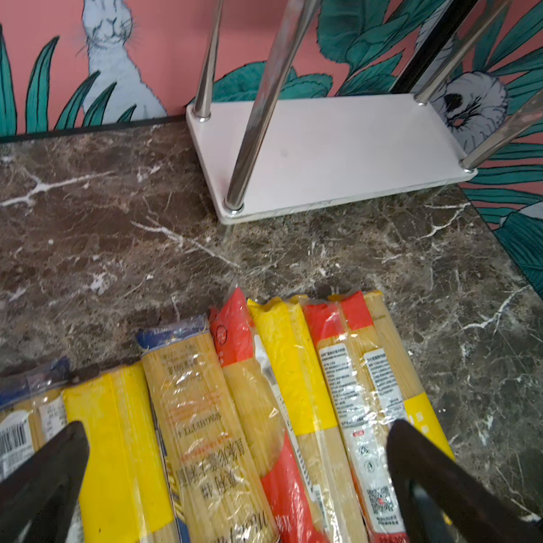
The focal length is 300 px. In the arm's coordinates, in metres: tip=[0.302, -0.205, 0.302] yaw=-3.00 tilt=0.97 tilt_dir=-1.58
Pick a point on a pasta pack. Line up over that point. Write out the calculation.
Pasta pack: at (226, 510)
Spot straight below the gripper: (180, 438)
Error right in the picture ≈ 0.046 m
Error up in the picture ≈ -0.054 m
Picture right, in the arm's axes = (cos(yaw), sin(yaw)) = (cos(-3.00), sin(-3.00)) = (-0.990, -0.141)
Picture up, in the arm's axes = (-sin(yaw), cos(yaw)) = (0.141, -0.990)
Move = error right · picture right + error up · picture up = 0.046 · (-0.990, -0.141) + (-0.054) · (0.141, -0.990) = (-0.053, 0.047) m
Target = tip + move = (0.302, -0.205) + (-0.053, 0.047) = (0.249, -0.158) m
Length of the move = √((-0.053)² + 0.047²) = 0.071 m
Lined up to begin with (within 0.02 m)? 0.071 ≥ 0.02, so no
